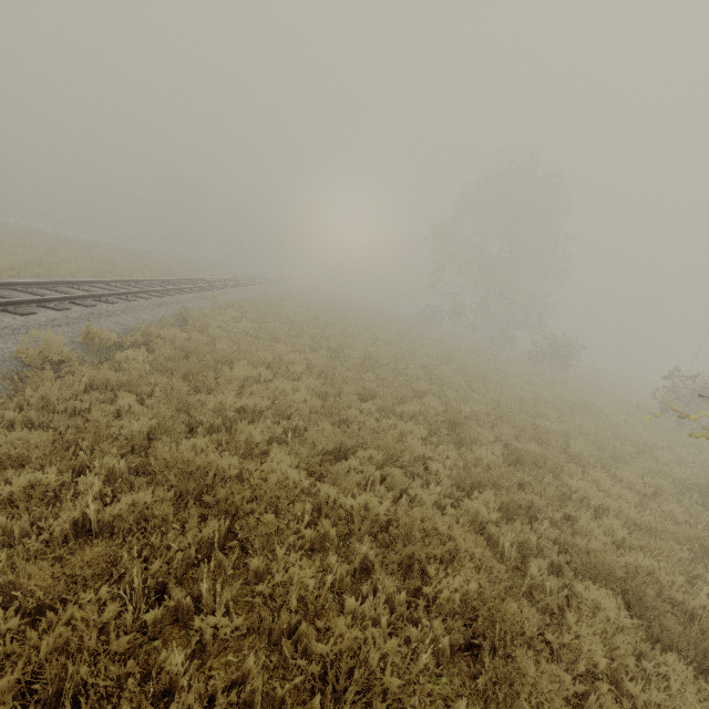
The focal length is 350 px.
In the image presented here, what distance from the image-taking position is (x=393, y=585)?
3639 mm

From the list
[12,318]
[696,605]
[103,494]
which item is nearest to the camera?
[103,494]

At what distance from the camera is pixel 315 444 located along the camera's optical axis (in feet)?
20.4

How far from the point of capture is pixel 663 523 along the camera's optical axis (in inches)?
235

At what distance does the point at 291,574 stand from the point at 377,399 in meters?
5.92

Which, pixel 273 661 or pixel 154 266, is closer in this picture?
pixel 273 661

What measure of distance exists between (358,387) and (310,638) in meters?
7.19

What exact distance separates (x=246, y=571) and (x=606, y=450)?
34.5 ft

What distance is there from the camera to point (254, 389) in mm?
7859

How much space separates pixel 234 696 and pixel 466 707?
2000 mm

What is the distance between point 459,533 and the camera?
14.1 ft

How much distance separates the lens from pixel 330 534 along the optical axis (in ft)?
14.0

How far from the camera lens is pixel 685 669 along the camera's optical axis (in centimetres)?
335

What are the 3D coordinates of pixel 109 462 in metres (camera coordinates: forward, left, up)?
(4.30, 2.98, -1.31)

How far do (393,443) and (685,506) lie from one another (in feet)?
22.6

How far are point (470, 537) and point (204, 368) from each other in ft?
21.2

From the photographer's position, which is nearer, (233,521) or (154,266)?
(233,521)

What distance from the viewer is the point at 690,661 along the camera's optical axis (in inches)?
157

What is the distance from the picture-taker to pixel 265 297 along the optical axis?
85.2 feet

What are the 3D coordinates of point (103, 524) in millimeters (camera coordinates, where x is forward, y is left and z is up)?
(3688, 2610, -1769)

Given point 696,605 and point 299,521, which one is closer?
point 299,521

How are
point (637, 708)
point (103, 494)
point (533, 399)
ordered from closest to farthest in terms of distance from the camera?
point (637, 708) → point (103, 494) → point (533, 399)
